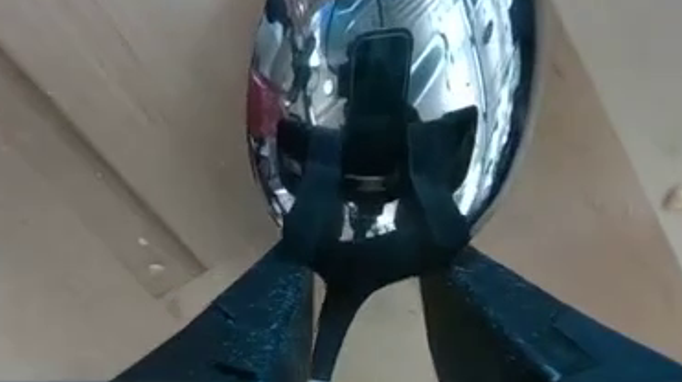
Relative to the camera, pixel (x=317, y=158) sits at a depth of 8.7 centimeters.
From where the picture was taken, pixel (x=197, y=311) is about 11.2 centimeters away.
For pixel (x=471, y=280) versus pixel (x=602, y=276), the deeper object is pixel (x=602, y=276).
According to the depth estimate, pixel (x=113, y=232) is 10.3 centimeters from the camera.
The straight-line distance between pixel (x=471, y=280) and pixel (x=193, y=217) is 4.7 centimeters.
